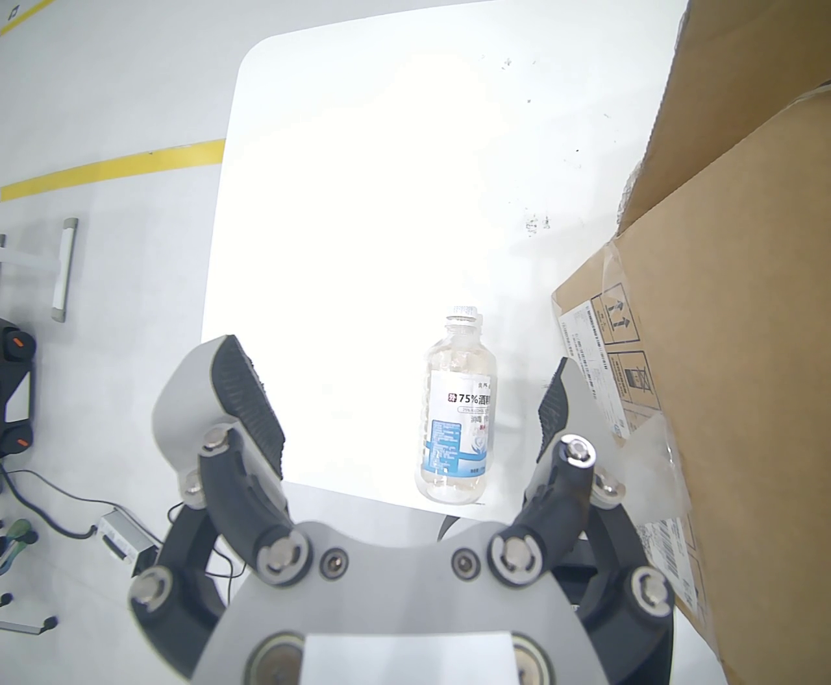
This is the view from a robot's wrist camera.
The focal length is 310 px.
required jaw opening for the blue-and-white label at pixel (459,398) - 0.054 m
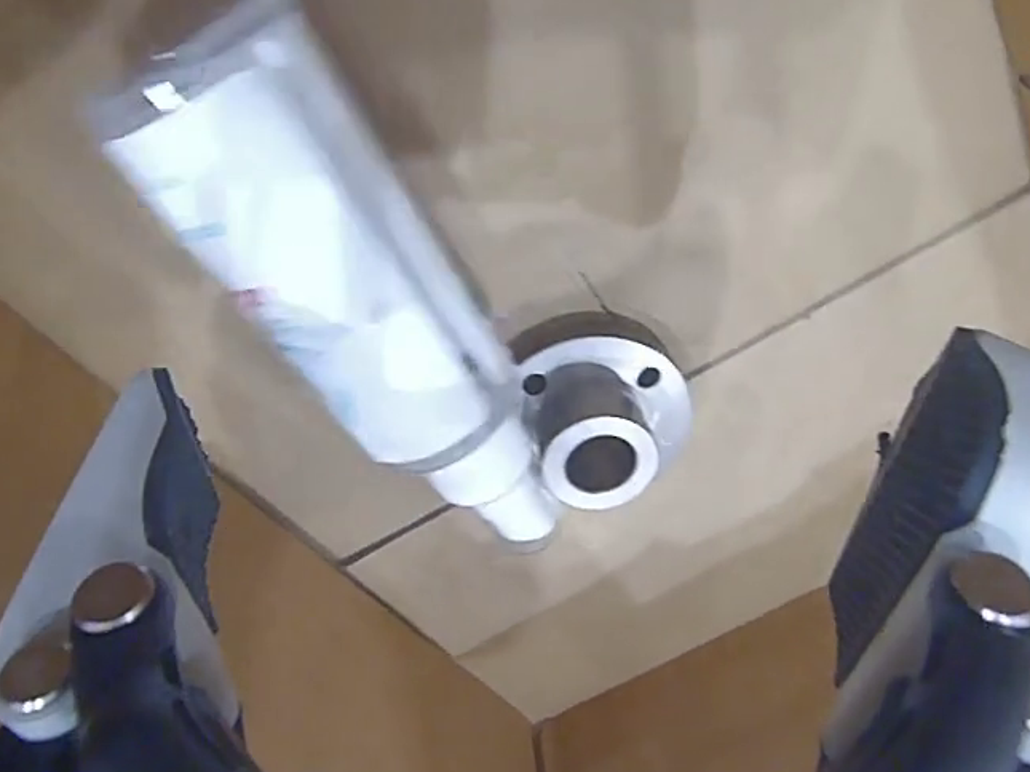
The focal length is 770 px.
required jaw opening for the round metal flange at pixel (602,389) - 0.044 m
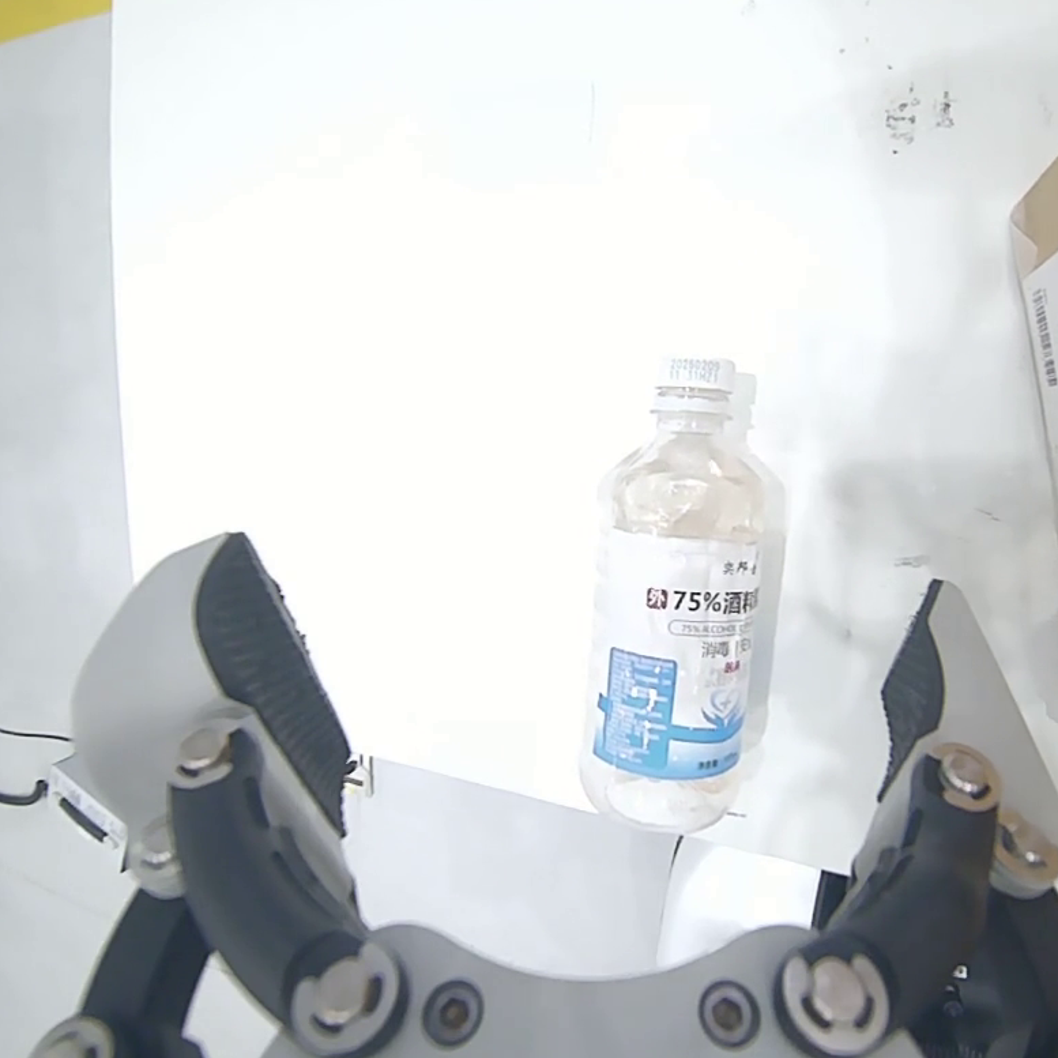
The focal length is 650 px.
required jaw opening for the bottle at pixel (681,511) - 0.058 m
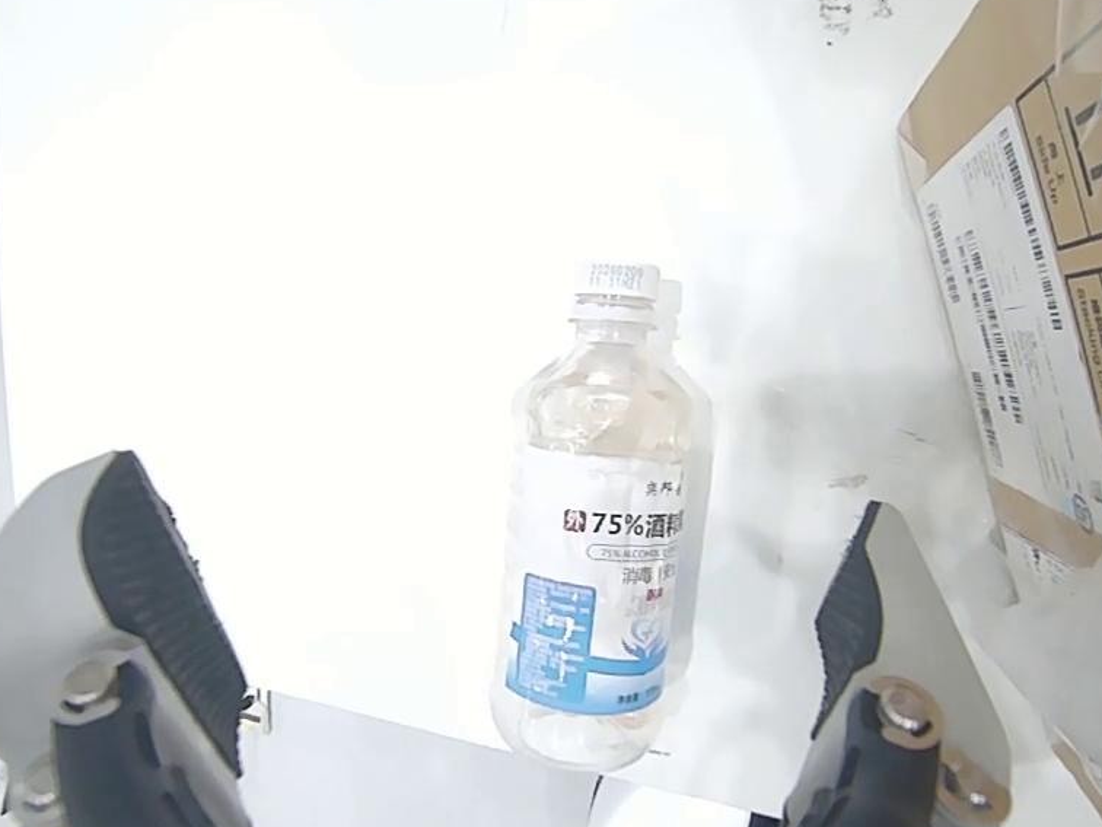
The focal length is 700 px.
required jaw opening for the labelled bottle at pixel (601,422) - 0.058 m
